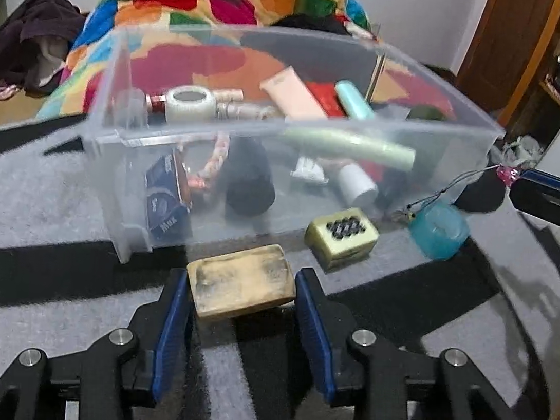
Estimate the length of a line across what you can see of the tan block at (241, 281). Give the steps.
True size: about 2.5 cm
Endpoints: (235, 251), (248, 313)
Size in pixels = sqrt((248 - 235)^2 + (313 - 251)^2) = 63 px
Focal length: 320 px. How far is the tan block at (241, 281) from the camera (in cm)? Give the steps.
Distance = focal length * true size / size in pixels = 320 * 2.5 / 63 = 12.7 cm
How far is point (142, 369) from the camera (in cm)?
6.8
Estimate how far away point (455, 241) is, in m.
0.164
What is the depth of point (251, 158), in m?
0.129
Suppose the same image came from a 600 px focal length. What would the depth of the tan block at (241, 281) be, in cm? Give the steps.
Distance = focal length * true size / size in pixels = 600 * 2.5 / 63 = 23.8 cm
